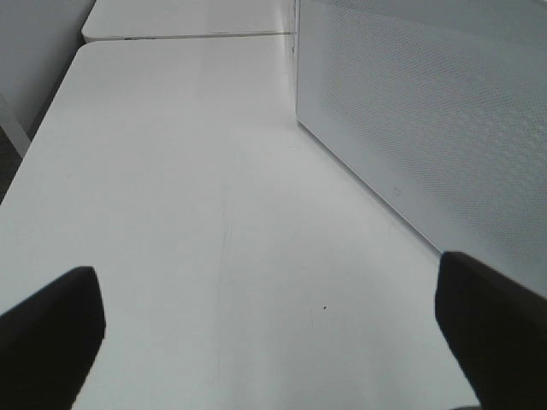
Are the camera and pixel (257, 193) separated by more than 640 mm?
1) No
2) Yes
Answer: 1)
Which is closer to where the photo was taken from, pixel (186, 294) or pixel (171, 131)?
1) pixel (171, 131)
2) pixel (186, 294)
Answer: 2)
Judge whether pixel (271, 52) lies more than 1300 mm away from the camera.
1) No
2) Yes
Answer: 1)
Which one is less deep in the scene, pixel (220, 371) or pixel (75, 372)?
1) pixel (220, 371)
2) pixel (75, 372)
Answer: 2)
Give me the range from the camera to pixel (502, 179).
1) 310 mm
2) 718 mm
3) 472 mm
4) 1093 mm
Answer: 1)
